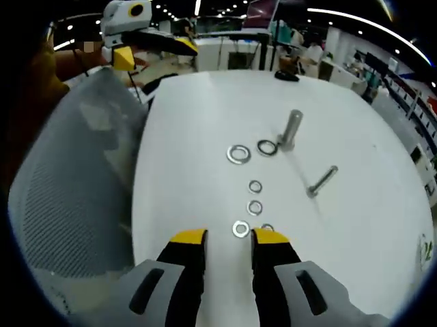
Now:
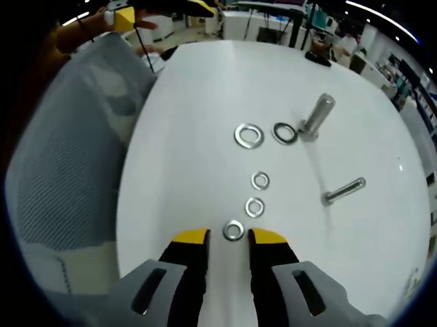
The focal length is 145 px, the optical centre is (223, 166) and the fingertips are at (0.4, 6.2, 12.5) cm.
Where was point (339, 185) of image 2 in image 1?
[318, 178]
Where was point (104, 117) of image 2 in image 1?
[102, 151]
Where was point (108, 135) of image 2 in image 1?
[107, 167]
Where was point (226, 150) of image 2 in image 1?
[221, 168]
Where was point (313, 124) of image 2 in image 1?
[288, 136]
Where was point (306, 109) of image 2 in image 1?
[281, 124]
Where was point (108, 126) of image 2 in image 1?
[105, 159]
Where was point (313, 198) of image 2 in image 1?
[300, 194]
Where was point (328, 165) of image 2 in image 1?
[307, 166]
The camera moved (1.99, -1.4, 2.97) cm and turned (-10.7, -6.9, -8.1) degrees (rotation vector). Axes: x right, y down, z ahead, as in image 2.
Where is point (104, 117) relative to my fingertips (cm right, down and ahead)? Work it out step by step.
Match in image 1: (102, 151)
Lens distortion: too large to triangulate
Estimated depth ≈ 15.0 cm
Right of the camera ≈ -17.4 cm
Down from the camera ≈ -7.1 cm
From the fingertips = (right, down, depth) - fingertips = (-17.4, -7.1, 15.0) - (0.4, 6.2, 12.5) = (-17.8, -13.3, 2.5) cm
Between the fingers? no
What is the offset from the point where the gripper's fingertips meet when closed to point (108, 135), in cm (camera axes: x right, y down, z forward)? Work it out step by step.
Match in image 1: (107, 167)
Lens distortion: too large to triangulate
Estimated depth ≈ 15.5 cm
Right of the camera ≈ -16.4 cm
Down from the camera ≈ -4.3 cm
From the fingertips = (right, down, depth) - fingertips = (-16.4, -4.3, 15.5) - (0.4, 6.2, 12.5) = (-16.8, -10.5, 3.0) cm
Between the fingers? no
